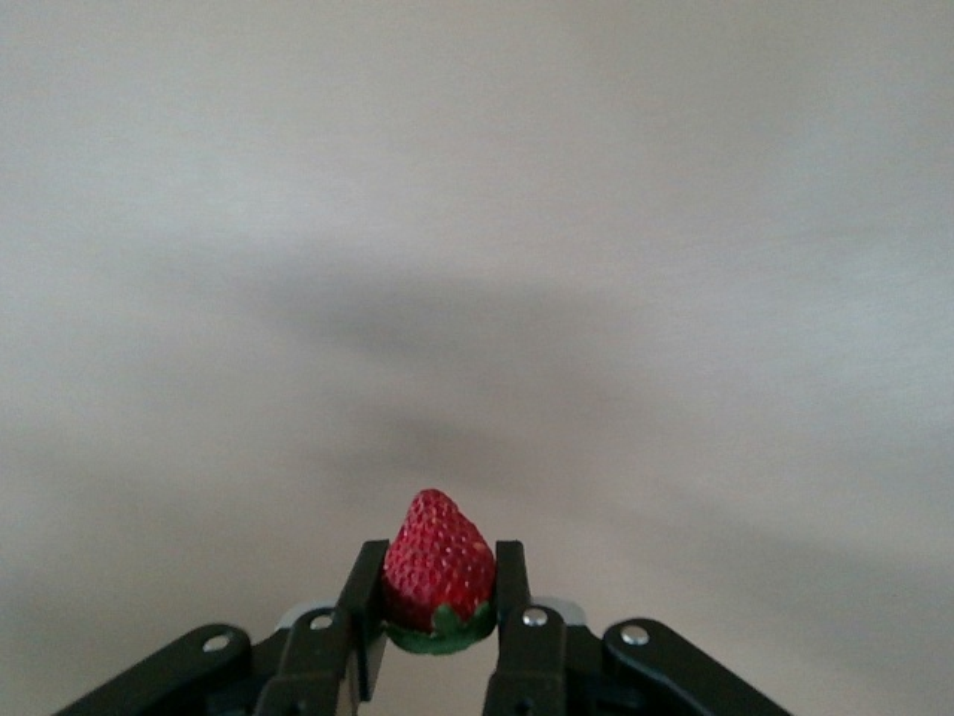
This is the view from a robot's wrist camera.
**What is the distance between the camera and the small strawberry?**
About 13.4 centimeters.

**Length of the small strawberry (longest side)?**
About 3.9 centimeters.

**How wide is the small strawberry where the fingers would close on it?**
About 2.7 centimeters.

